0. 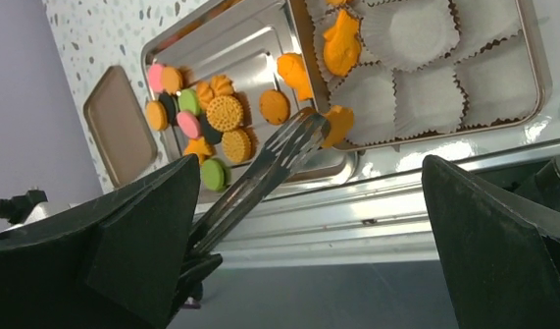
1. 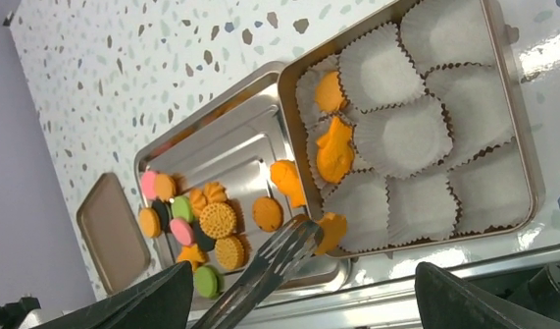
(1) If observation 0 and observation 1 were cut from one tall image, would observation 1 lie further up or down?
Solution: Up
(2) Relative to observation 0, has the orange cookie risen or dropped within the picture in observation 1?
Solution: Dropped
